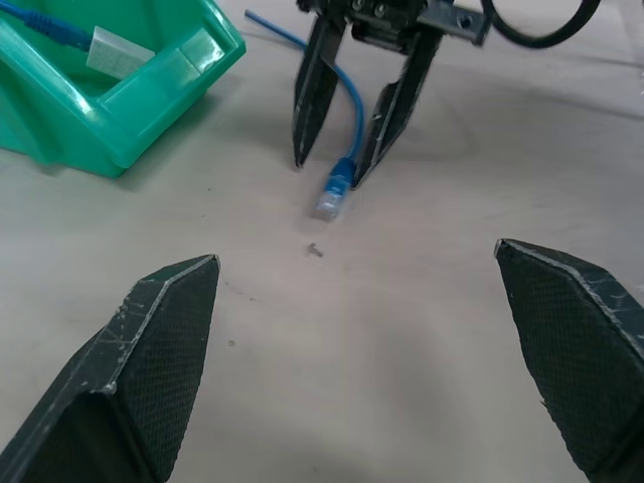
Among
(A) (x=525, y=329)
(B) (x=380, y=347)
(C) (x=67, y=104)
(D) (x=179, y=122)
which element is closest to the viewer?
(A) (x=525, y=329)

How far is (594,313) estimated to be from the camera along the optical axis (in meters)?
0.066

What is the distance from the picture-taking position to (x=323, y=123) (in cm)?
21.0

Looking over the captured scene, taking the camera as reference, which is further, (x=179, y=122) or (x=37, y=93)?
(x=179, y=122)

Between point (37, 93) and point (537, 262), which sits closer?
point (537, 262)

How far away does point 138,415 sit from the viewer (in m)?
0.061

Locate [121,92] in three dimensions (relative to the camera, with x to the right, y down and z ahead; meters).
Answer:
(-0.097, -0.073, 0.191)

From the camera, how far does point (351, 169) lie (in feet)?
0.650

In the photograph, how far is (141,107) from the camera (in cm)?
19.8

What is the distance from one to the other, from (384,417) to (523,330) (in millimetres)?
53

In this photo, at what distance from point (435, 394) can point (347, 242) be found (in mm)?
76

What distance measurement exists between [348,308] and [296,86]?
4.37 inches

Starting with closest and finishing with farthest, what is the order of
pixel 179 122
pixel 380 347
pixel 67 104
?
1. pixel 380 347
2. pixel 67 104
3. pixel 179 122

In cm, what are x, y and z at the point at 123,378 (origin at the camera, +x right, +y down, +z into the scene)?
(-2.9, 2.0, 5.8)

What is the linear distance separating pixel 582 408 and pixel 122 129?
0.670ft

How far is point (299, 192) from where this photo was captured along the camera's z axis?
19.6cm

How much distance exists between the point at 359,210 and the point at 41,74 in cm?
15.2

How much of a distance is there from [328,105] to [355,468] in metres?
0.162

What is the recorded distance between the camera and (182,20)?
24.1 centimetres

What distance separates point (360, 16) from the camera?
180mm

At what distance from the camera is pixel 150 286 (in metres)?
0.074

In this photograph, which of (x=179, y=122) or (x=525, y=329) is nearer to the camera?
(x=525, y=329)

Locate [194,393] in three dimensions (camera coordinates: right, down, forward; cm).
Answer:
(-2.7, 3.2, 8.4)
